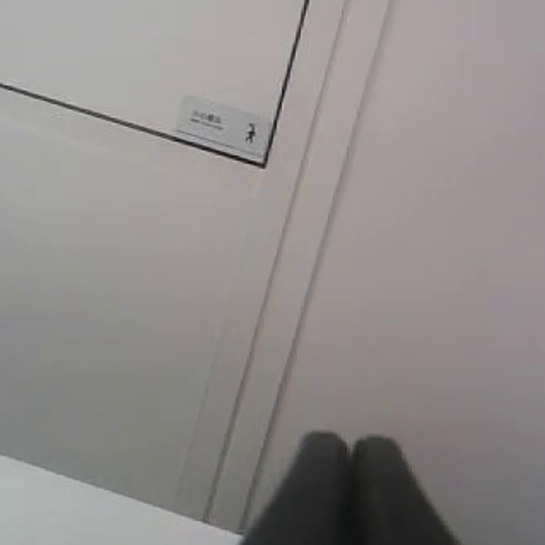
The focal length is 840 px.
Roughly how long would you say the small pale sticker is? -> Around 0.14 metres
Give your best guess for how wide the small pale sticker is. -> Around 0.06 metres
